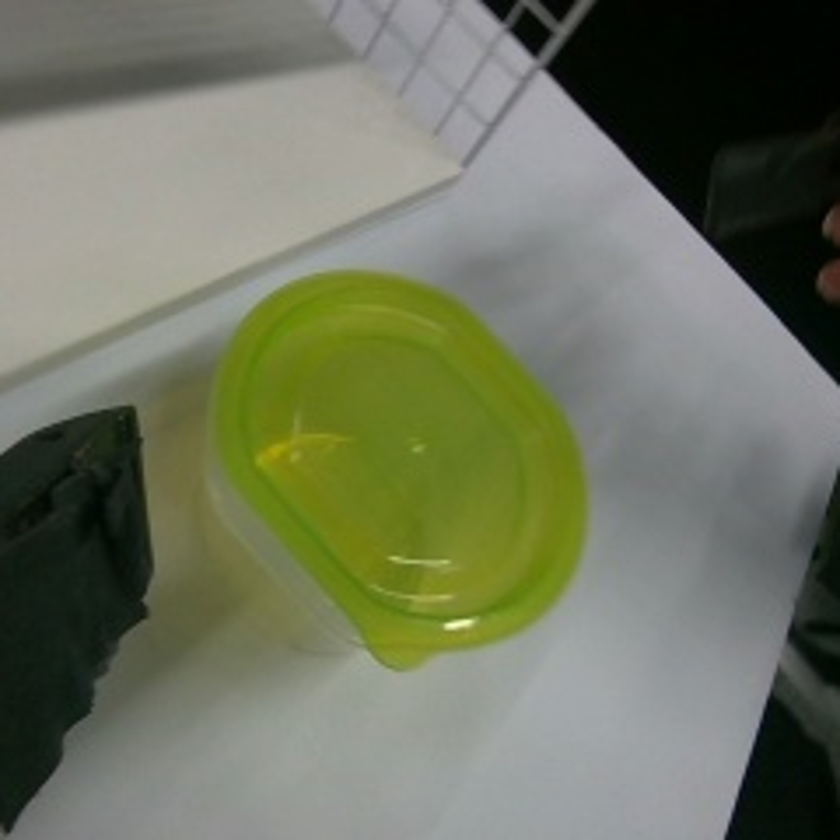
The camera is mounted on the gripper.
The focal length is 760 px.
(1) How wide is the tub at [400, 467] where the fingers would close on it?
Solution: About 10.1 centimeters
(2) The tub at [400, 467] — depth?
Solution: About 18.8 centimeters
